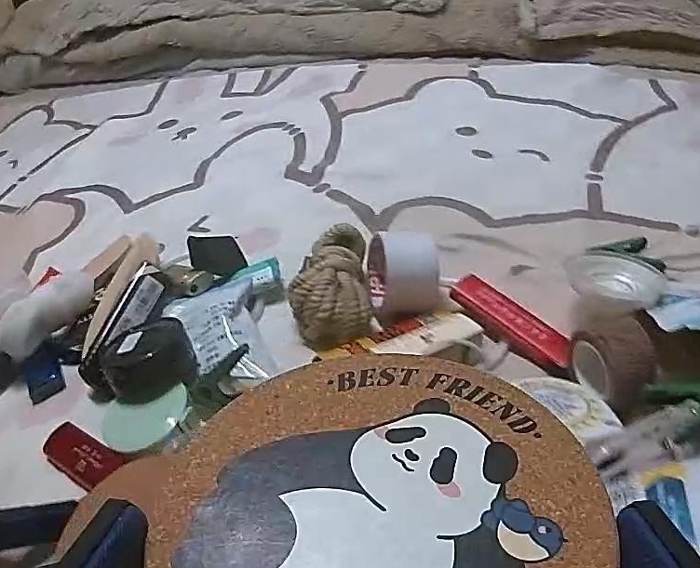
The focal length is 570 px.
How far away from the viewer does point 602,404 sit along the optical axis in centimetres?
22.7

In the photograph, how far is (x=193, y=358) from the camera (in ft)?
0.930

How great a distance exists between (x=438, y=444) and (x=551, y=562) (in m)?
0.035

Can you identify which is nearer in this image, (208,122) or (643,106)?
(643,106)

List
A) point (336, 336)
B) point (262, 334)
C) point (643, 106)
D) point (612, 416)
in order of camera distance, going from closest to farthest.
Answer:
point (612, 416) → point (336, 336) → point (262, 334) → point (643, 106)

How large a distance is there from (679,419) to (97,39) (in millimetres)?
931

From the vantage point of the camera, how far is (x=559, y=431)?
0.116m

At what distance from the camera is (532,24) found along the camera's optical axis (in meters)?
0.662

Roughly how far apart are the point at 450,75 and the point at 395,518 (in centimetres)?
57.4

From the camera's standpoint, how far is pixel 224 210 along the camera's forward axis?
441 mm

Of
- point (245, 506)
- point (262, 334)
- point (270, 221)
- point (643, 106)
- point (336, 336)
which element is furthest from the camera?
point (643, 106)

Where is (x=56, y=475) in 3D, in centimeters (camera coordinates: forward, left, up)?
(25.3, 15.1, -9.3)

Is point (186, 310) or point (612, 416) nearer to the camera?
point (612, 416)

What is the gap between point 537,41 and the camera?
67.3 centimetres

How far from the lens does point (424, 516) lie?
0.104m

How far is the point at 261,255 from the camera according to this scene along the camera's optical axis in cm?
38.1

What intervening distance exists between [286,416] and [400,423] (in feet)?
0.085

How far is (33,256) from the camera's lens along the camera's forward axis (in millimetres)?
452

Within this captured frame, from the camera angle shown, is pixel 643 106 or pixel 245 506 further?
pixel 643 106

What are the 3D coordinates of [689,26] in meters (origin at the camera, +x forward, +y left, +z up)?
(0.599, -0.429, 0.349)

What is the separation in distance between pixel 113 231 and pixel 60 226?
7.8 cm

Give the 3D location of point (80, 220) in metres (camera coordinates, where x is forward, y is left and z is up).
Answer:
(0.486, 0.247, 0.063)

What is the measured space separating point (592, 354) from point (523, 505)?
0.153 meters
